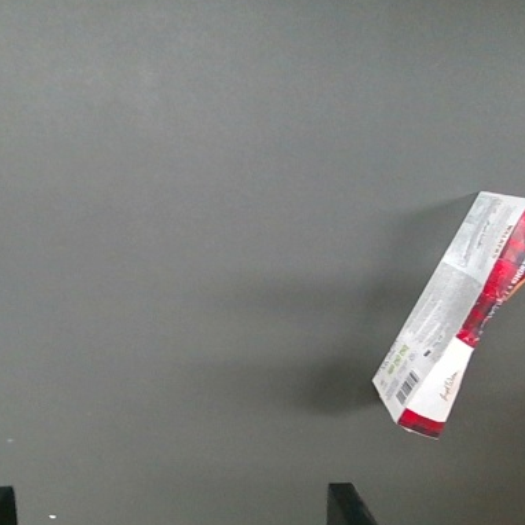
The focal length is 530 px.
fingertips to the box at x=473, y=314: 228 mm right, then 12 mm up, then 269 mm forward
